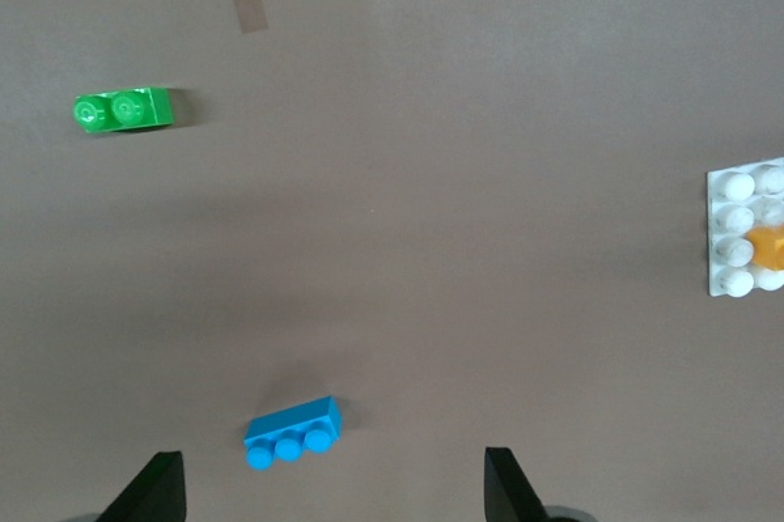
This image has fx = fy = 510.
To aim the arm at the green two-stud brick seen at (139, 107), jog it 17.3 centimeters left and 16.8 centimeters up.
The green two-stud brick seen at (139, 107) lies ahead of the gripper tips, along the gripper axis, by 25.2 centimeters.
